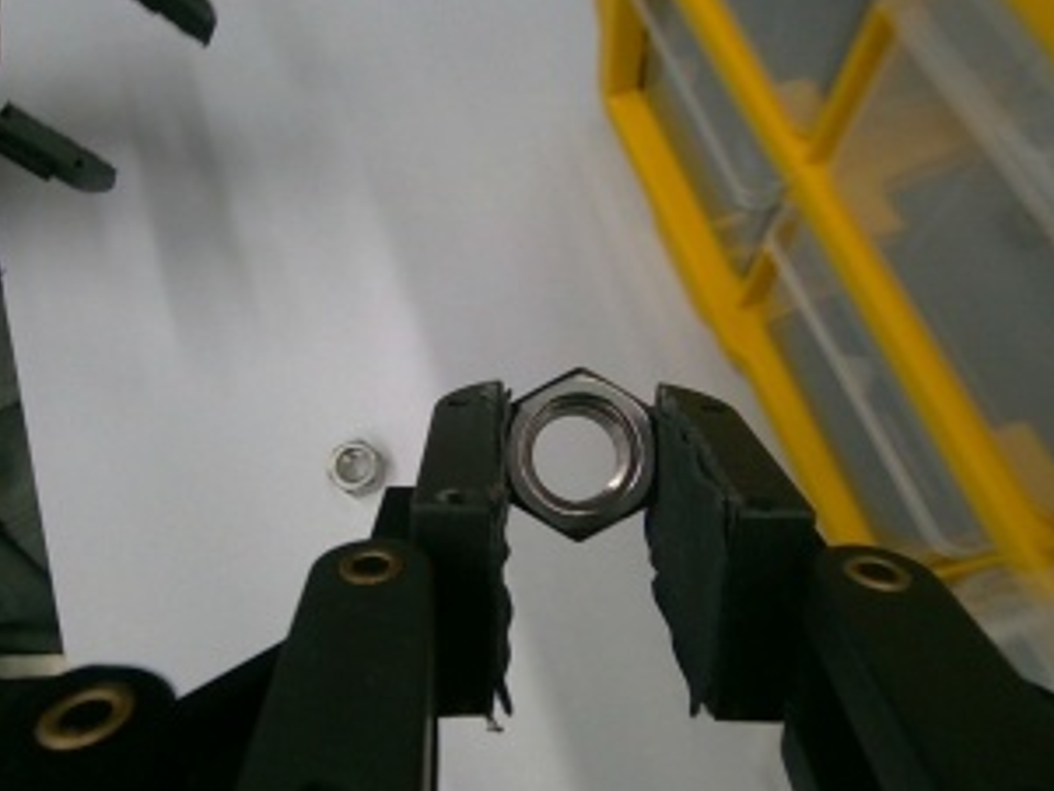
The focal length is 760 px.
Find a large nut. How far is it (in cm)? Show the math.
Position in the image: (579, 397)
Opposite edges: (547, 385), (616, 523)
Size in the image = √((616 − 547)² + (523 − 385)²) = 154 px
Actual size ≈ 2.3 cm
Depth = focal length × actual size ÷ size in the image = 760 × 2.3 ÷ 154 = 11.4 cm
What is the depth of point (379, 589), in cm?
6.7
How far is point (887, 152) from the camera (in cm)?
19.5
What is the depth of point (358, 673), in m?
0.057
